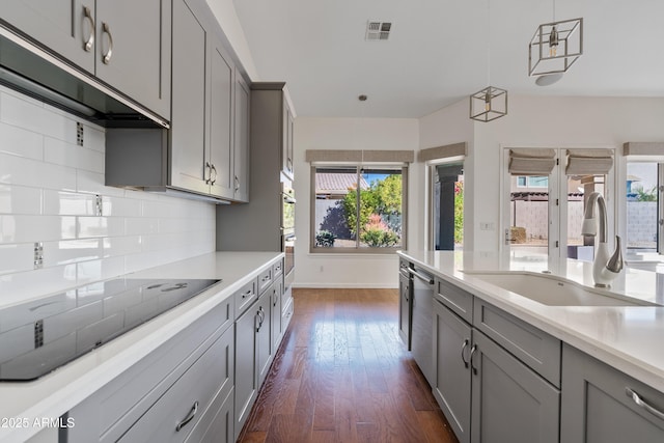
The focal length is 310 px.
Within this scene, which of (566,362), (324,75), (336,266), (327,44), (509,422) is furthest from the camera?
(336,266)

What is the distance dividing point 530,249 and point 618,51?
8.45 feet

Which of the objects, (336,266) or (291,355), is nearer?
(291,355)

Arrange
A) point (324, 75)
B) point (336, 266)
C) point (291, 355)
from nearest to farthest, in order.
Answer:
point (291, 355), point (324, 75), point (336, 266)

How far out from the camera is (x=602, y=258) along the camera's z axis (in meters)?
1.25

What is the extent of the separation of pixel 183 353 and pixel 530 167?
4882 millimetres

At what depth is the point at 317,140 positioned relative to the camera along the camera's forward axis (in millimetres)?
5195

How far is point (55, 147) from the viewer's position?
3.80ft

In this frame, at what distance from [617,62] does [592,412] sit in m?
4.62

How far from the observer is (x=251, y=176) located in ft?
9.20

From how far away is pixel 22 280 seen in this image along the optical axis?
1.02 metres

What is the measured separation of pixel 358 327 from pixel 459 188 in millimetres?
2795

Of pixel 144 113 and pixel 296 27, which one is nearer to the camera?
pixel 144 113

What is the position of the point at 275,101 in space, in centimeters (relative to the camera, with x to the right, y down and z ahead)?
(-52, -111, 282)

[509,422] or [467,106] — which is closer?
[509,422]

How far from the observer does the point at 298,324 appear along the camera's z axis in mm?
3447

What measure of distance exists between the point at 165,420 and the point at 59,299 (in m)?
0.58

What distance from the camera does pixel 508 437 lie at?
109 centimetres

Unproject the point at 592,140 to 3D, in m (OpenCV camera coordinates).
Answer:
(3.80, -1.18, 4.44)

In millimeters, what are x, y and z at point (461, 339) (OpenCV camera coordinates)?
(633, 579, 1494)

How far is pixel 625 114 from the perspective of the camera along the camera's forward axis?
4441mm

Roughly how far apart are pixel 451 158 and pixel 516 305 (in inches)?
159

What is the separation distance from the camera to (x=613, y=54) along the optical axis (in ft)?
11.4
